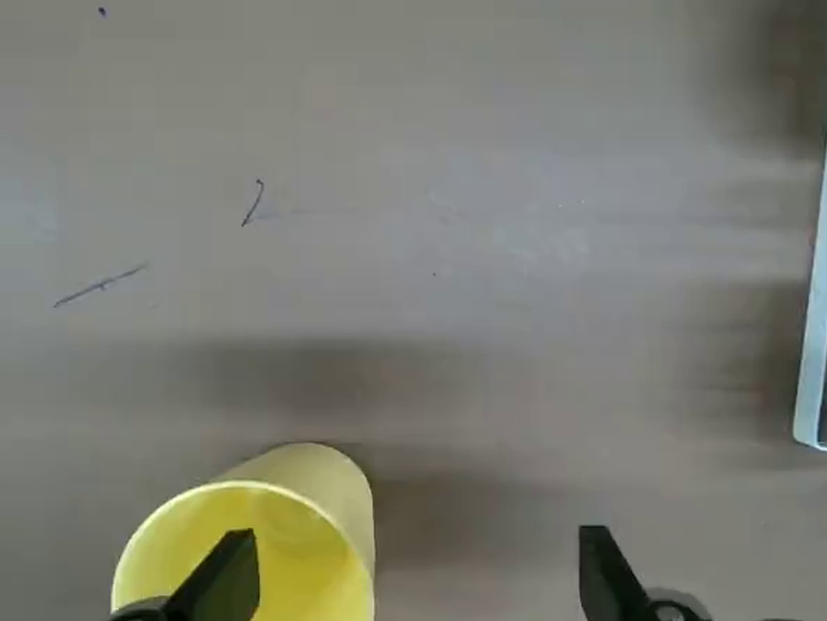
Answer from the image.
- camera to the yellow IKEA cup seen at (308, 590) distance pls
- 214 millimetres.
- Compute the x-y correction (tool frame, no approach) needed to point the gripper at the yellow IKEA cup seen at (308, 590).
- Left: 49 millimetres, down: 51 millimetres.
